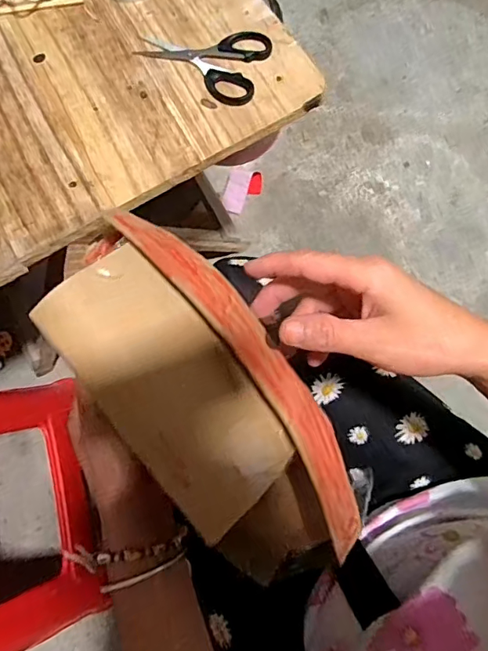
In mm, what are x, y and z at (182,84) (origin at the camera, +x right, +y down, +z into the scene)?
(-60, -237, 448)

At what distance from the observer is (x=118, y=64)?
0.464 m

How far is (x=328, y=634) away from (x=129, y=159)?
1.390 ft

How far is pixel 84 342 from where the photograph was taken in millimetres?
283

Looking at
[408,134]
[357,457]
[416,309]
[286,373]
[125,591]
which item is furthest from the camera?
[408,134]

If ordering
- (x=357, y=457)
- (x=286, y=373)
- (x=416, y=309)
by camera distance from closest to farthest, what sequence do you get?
(x=416, y=309)
(x=286, y=373)
(x=357, y=457)

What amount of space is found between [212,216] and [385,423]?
0.563 meters

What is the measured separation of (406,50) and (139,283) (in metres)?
1.111

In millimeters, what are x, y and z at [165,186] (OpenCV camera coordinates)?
(-72, -129, 431)

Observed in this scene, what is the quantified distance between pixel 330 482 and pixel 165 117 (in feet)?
1.144

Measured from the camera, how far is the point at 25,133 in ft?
1.496

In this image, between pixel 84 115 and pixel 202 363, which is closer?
pixel 202 363

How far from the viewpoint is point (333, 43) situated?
1096 mm

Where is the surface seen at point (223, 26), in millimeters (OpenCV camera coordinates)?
(-21, -308, 461)

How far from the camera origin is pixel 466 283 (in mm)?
940

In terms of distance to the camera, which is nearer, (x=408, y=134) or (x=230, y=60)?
(x=230, y=60)

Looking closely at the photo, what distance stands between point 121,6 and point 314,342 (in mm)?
437

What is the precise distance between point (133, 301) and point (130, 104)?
26.1 centimetres

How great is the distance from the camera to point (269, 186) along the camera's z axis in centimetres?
101.5

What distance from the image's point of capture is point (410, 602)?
32.6 centimetres

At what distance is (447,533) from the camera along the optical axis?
15.72 inches

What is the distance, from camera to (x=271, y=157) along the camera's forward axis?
3.376ft

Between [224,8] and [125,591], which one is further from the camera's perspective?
[224,8]
